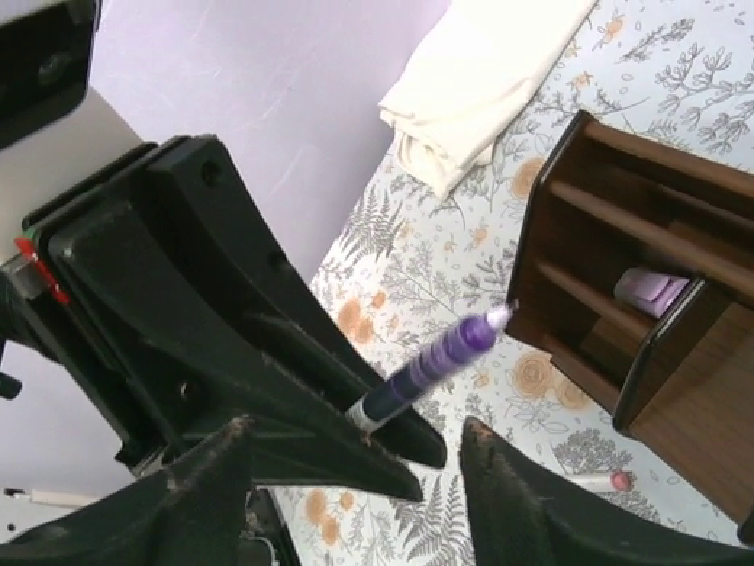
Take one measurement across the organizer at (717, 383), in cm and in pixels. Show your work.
Actual span ≈ 13.0 cm
Edges: (647, 443), (744, 173)
Span in pixels = sqrt((744 - 647)^2 + (443 - 173)^2) = 287 px
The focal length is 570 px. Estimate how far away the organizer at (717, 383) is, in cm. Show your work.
Depth = focal length * actual span / span in pixels = 570 * 13.0 / 287 = 25.8 cm
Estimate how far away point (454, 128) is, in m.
0.583
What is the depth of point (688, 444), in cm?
26.9
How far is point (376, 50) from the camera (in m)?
0.677
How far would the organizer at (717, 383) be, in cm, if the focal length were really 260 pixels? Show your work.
Depth = focal length * actual span / span in pixels = 260 * 13.0 / 287 = 11.8 cm
